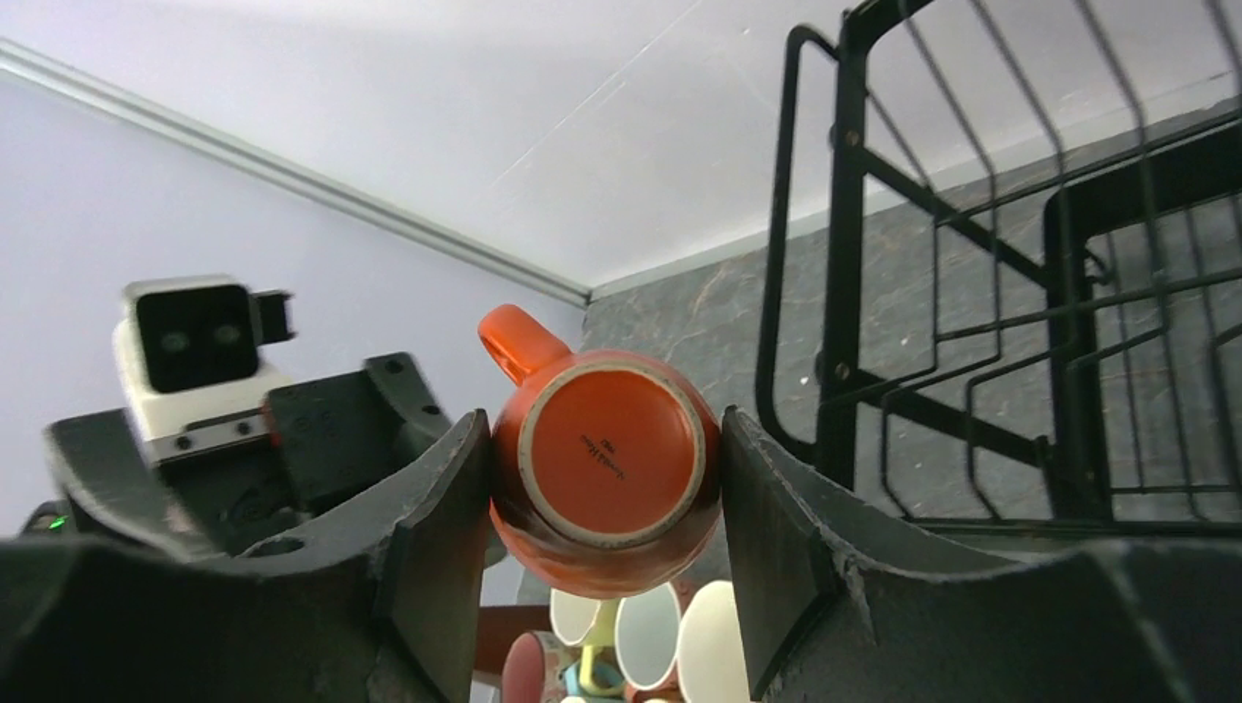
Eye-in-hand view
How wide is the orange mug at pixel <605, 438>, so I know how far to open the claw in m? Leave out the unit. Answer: 0.046
